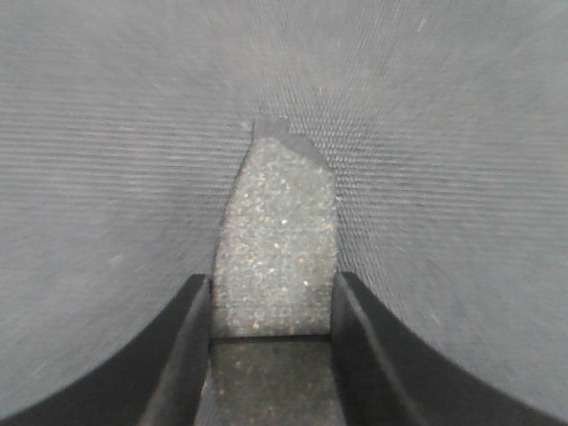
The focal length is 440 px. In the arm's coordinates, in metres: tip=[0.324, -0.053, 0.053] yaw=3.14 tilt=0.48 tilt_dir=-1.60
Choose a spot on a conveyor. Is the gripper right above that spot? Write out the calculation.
Conveyor: pixel (107, 177)
Where the gripper would land: (274, 302)
Gap right in the image ≈ -0.062 m
Gap up in the image ≈ 0.041 m
Image right, in the arm's axes = (cos(yaw), sin(yaw)) = (cos(3.14), sin(3.14)) = (-1.000, 0.002)
Image up, in the arm's axes = (-sin(yaw), cos(yaw)) = (-0.002, -1.000)
Move = gap right * image right + gap up * image up = -0.062 * (-1.000, 0.002) + 0.041 * (-0.002, -1.000) = (0.062, -0.041) m
Goal = tip + move = (0.324, -0.053) + (0.062, -0.041) = (0.386, -0.094) m
Distance to move = sqrt(0.062^2 + (-0.041)^2) = 0.074 m
Lined up (within 0.02 m)? 0.074 >= 0.02, so no
